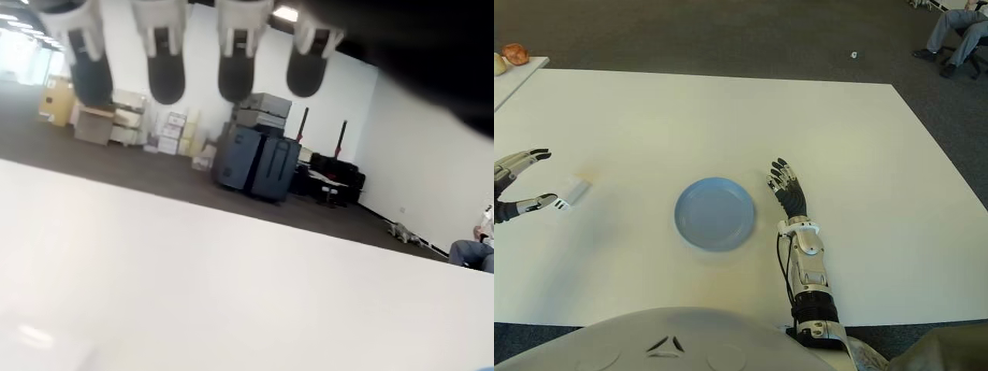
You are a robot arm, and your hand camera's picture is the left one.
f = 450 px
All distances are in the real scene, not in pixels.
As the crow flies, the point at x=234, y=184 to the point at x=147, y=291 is 190.8 in.
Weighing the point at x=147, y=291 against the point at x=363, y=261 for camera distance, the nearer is the point at x=147, y=291.
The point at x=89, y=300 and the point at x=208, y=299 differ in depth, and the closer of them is the point at x=89, y=300.
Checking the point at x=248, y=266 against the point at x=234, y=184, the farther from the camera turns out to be the point at x=234, y=184.
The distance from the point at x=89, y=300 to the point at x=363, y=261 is 19.1 in.
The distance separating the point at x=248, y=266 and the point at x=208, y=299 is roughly 5.1 in.
